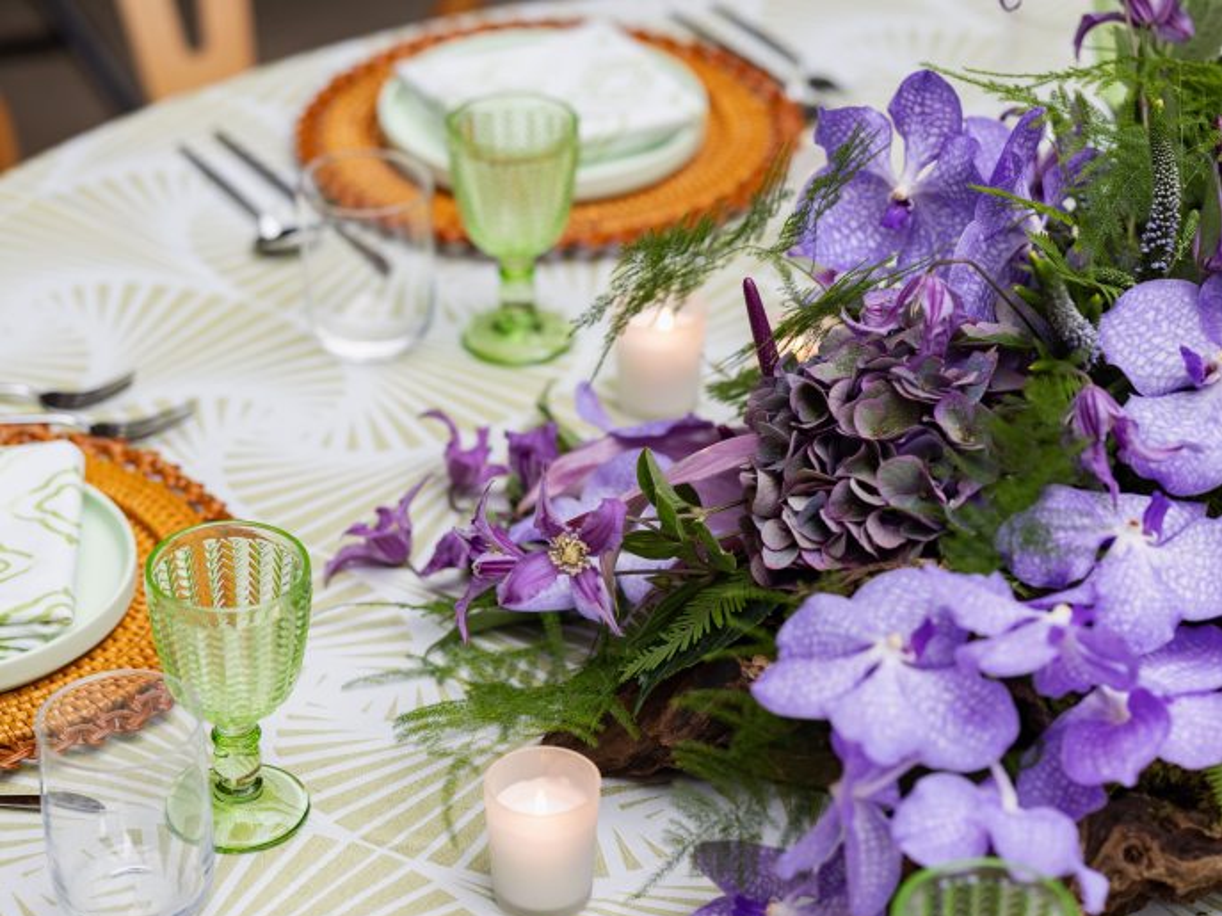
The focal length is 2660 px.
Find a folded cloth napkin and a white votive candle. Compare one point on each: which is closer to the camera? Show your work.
Folded cloth napkin: pixel (571, 77), depth ≈ 171.2 cm
White votive candle: pixel (541, 831), depth ≈ 118.4 cm
Comparison: 118.4 < 171.2
Answer: white votive candle
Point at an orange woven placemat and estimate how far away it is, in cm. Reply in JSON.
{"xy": [593, 223], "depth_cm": 164.5}
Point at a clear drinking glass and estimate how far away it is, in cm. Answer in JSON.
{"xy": [235, 660], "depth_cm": 120.5}
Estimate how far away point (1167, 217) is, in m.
1.240
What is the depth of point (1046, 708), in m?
1.162
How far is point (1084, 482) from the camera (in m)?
1.186
